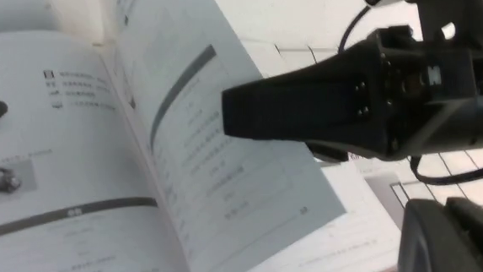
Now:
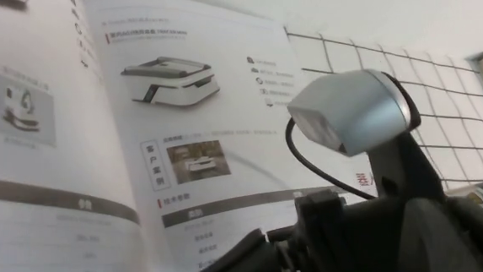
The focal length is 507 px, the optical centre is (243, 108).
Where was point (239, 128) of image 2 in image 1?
hidden
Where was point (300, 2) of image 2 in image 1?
[285, 21]
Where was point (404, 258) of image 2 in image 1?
on the gripper
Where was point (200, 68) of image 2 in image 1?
hidden
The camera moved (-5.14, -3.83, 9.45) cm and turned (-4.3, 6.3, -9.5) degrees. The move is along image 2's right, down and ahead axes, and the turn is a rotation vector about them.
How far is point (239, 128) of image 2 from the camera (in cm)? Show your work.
Match in image 1: hidden, so can't triangulate
Depth by eye ~ 41.1 cm
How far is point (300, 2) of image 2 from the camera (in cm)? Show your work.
Match in image 1: (285, 21)
Lens distortion: small
Without the rotation = (285, 21) rotated by (4.3, -6.3, 9.5) degrees = (247, -14)
Parallax in x = 247 - 300 = -53 px
Pixels from centre = 247 - 243 = 4 px
Depth = (focal length * move right - pixels from centre * move ahead) / parallax = (507 * (-5.14) - 4 * 9.45) / (-53) = (-2605.98 - 37.8) / (-53) = -2643.78 / (-53) = 49.9 cm
